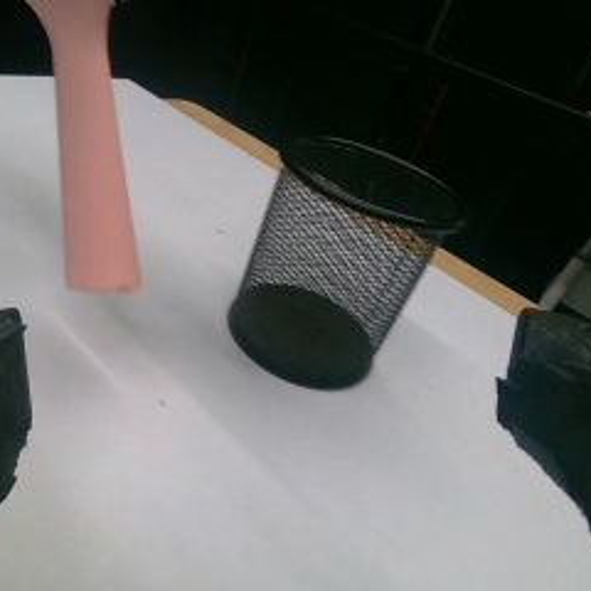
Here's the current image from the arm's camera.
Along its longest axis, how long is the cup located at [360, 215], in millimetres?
I'd guess 127 mm.
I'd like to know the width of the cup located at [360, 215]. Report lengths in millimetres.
I'd estimate 76 mm.
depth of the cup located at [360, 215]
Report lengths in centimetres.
21.4 cm, roughly.
